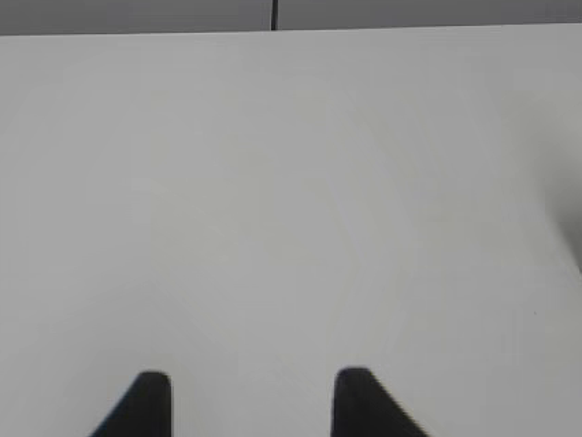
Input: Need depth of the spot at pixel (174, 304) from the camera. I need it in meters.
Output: 0.421 m.
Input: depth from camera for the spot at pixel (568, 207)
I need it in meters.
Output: 0.505 m.
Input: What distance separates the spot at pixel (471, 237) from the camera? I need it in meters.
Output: 0.478 m.
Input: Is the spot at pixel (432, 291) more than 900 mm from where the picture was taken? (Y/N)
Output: N.
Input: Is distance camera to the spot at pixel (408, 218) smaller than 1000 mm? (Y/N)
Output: Y.
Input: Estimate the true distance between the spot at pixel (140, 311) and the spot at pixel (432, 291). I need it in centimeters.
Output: 18.7 cm.
